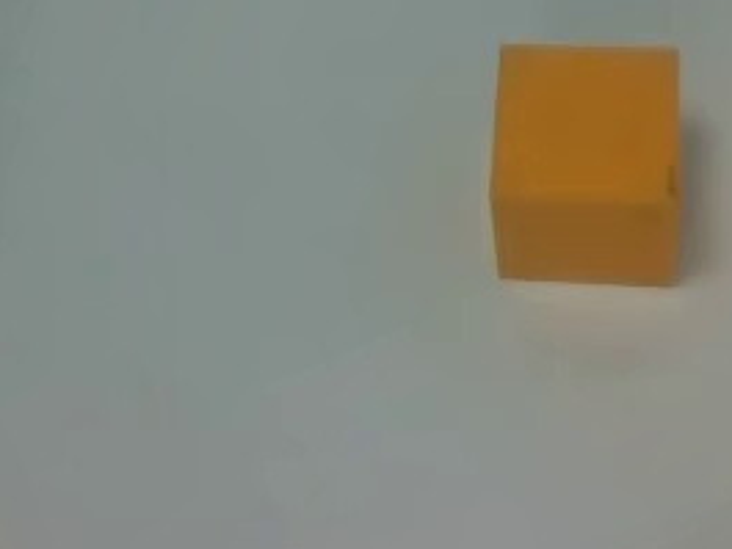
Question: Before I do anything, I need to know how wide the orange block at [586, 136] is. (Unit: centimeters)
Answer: That'd be about 3.8 cm.

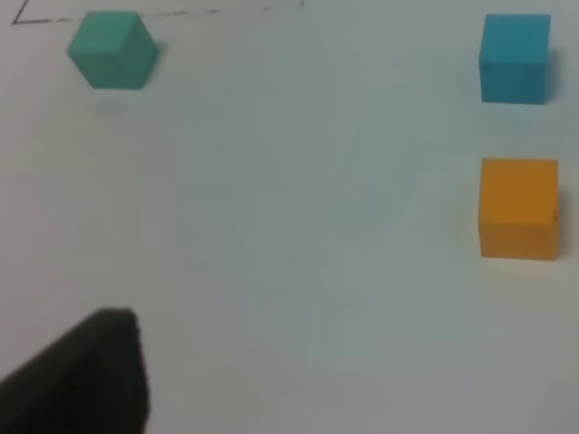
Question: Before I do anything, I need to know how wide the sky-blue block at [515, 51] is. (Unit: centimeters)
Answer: That'd be about 3.9 cm.

